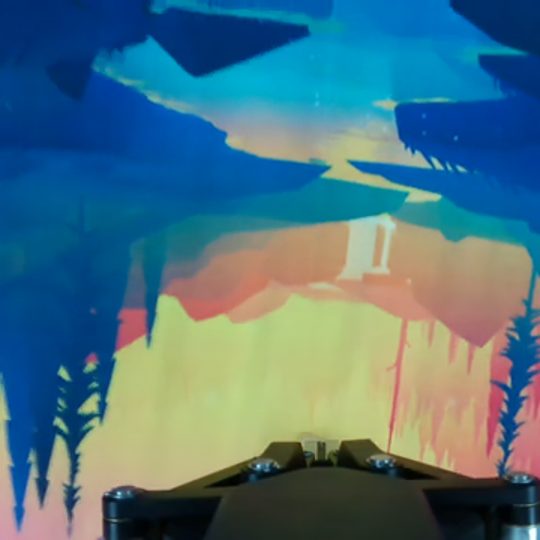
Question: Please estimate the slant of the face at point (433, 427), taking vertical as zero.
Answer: 90 deg

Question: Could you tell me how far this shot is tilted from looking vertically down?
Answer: 10 deg

